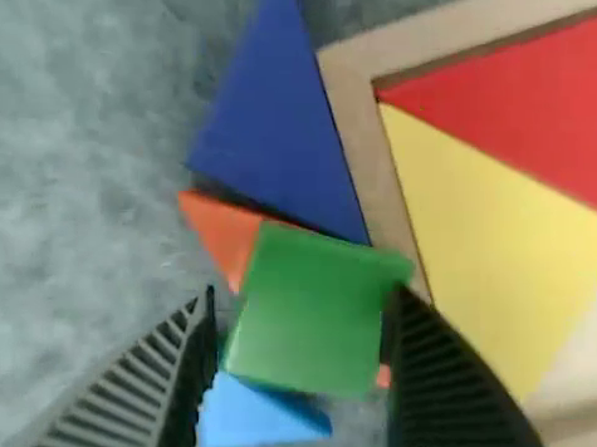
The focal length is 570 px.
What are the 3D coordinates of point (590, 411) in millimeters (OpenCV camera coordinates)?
(71, 46, 145)

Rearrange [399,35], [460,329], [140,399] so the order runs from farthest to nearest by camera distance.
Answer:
[460,329]
[399,35]
[140,399]

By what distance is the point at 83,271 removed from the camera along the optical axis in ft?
0.454

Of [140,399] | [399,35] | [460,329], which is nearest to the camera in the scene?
[140,399]

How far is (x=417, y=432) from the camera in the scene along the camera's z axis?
0.086 metres

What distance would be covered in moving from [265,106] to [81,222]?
2.09 inches

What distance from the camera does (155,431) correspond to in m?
0.084

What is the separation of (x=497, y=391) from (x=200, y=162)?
71mm

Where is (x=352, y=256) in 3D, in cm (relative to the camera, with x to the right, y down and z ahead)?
(1.1, 0.7, 11.9)

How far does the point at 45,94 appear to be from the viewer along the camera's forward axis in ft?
0.405

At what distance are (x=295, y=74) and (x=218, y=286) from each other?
0.055 meters

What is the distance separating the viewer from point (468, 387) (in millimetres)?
94

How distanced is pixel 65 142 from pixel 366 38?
0.070 metres

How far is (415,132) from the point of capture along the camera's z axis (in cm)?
12.0

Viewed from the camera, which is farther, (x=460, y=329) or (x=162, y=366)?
(x=460, y=329)

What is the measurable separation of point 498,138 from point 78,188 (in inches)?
3.67

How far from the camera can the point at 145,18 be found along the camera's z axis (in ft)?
0.393

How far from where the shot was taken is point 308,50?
4.56 inches

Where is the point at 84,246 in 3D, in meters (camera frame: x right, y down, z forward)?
(-0.052, 0.006, 0.136)

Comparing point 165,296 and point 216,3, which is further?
point 165,296

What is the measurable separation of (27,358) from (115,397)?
0.241ft

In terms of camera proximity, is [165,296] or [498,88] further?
[165,296]

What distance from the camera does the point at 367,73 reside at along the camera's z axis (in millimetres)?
117
